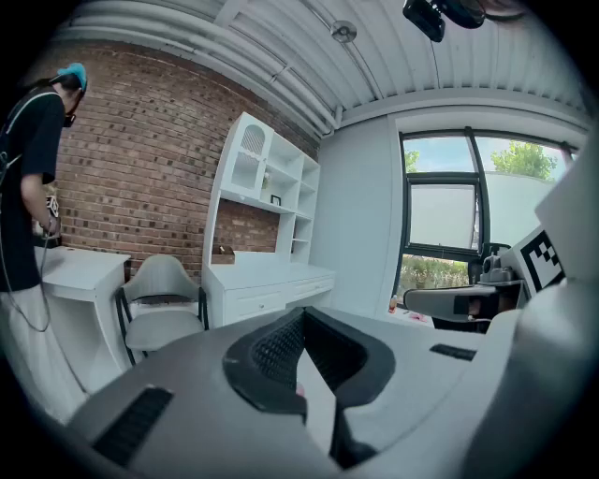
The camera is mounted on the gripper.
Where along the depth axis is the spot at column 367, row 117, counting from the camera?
55.8 inches.
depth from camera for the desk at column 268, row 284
29.3 inches.
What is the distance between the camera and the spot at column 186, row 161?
33.1 inches.
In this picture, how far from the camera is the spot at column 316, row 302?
53.6 inches.
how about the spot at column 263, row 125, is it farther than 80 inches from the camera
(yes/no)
No.
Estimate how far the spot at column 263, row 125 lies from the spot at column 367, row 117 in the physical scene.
57.0 inches.
